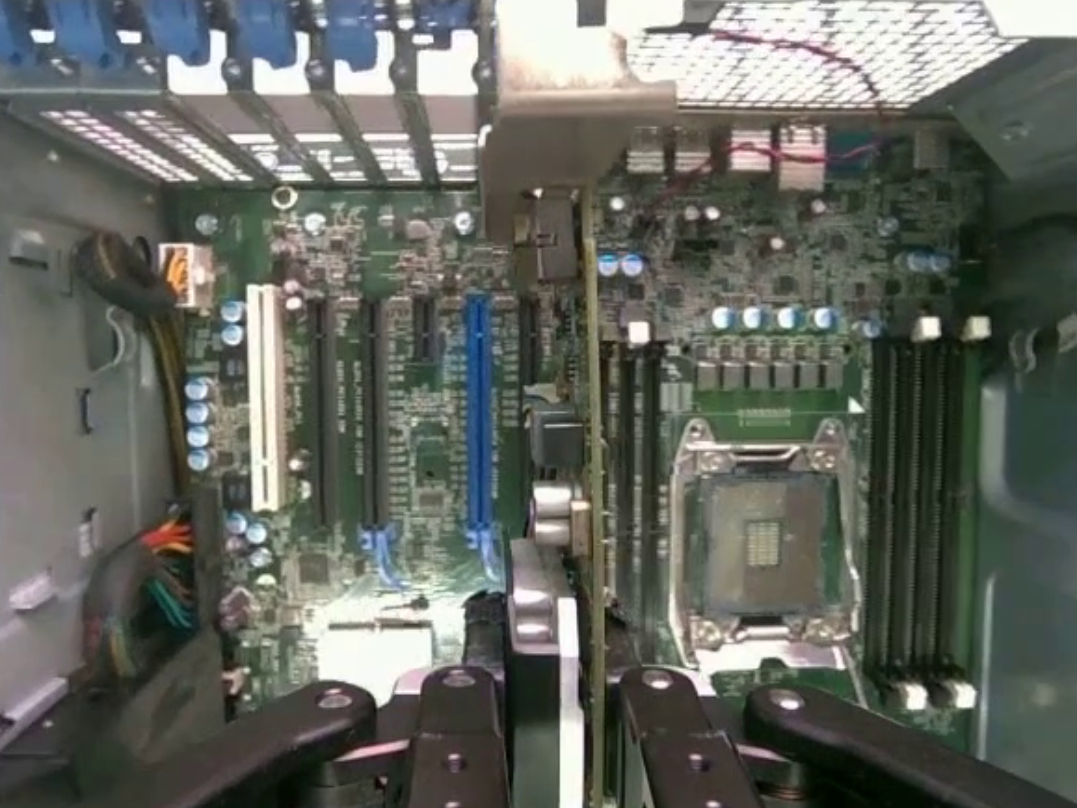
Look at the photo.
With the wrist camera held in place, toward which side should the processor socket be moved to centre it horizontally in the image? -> left
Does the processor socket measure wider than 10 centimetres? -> Nope.
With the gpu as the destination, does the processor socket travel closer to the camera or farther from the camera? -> closer
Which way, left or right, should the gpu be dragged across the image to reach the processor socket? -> right
